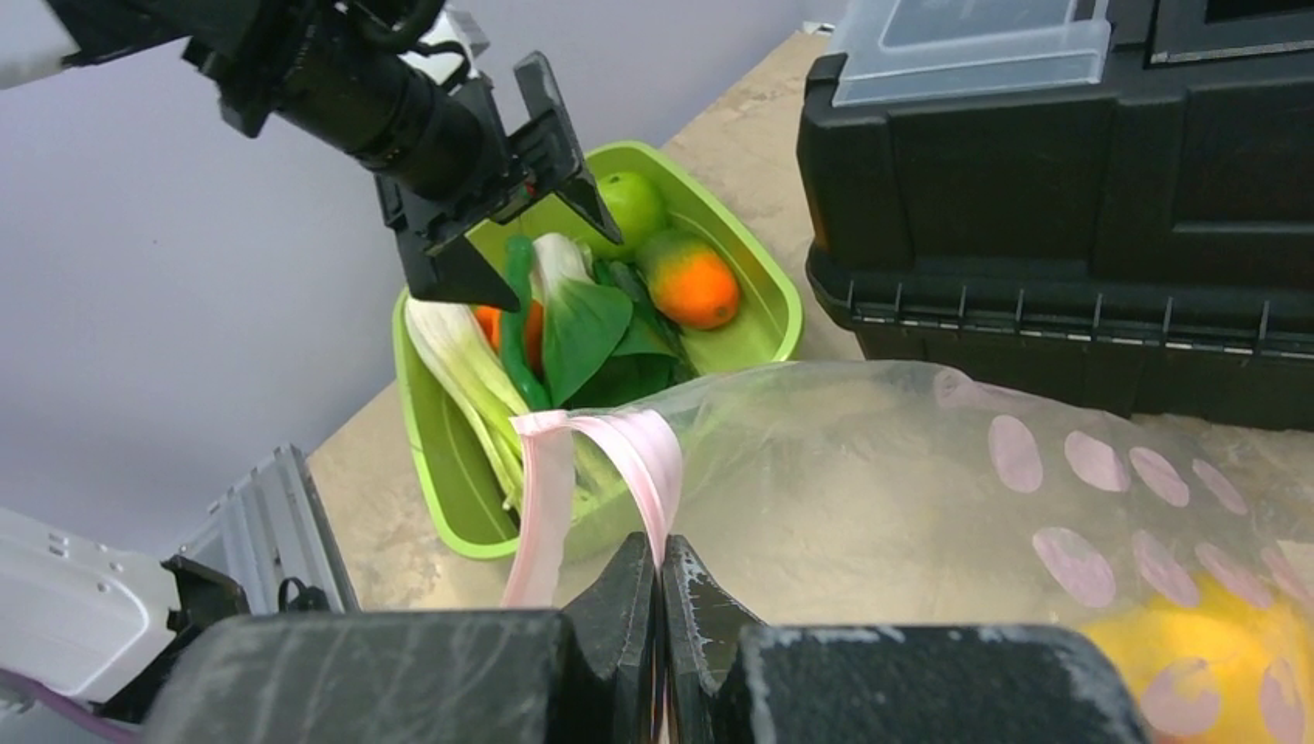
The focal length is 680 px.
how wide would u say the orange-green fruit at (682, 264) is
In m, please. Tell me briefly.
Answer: Something like 0.063 meters.
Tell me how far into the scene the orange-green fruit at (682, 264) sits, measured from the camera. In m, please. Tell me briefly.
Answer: Close to 0.516 meters.
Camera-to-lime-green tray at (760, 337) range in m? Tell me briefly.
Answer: About 0.508 meters from the camera.
